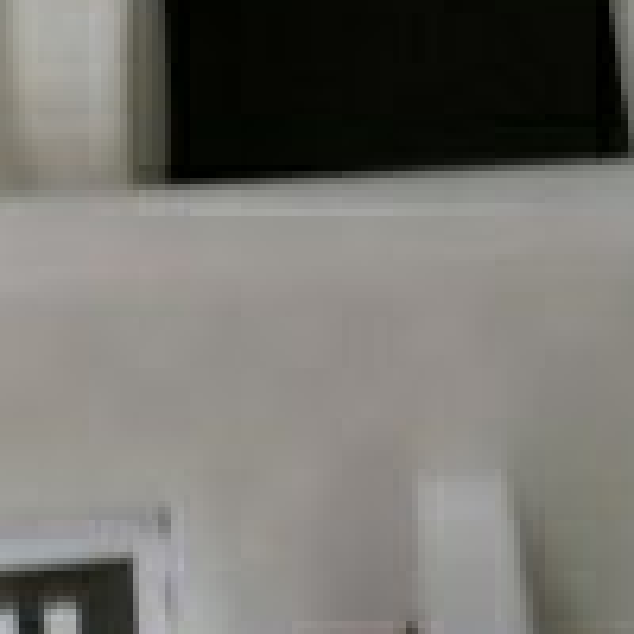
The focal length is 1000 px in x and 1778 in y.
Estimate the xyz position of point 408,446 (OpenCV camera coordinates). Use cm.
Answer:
(0.7, 0.5, 7.5)

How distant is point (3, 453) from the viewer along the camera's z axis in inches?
3.02

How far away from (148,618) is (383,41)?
0.226 feet

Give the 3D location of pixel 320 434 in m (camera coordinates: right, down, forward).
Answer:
(0.000, 0.005, 0.075)

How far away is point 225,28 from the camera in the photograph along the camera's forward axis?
136 mm

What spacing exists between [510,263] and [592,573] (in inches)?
0.63

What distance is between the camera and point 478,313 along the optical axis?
72 millimetres

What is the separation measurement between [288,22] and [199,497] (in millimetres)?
66

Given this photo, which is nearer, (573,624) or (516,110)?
(573,624)

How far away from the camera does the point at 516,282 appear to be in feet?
0.236

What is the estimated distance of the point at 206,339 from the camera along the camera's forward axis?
0.074m

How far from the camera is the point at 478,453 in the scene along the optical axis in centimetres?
7.5

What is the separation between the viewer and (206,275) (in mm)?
73

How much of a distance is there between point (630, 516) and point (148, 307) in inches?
1.46

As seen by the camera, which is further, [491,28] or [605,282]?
[491,28]

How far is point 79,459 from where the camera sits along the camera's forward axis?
3.01 inches

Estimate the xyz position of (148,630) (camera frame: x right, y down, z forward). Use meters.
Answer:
(-0.013, 0.013, 0.079)

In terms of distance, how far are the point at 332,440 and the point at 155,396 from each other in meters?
0.013

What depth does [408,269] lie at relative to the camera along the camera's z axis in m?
0.072
